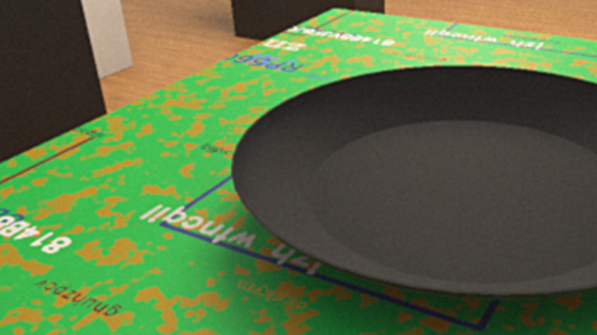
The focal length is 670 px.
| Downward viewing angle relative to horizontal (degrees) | 28° |
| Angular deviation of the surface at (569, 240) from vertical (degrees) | 90° |
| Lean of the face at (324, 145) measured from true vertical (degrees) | 64° |
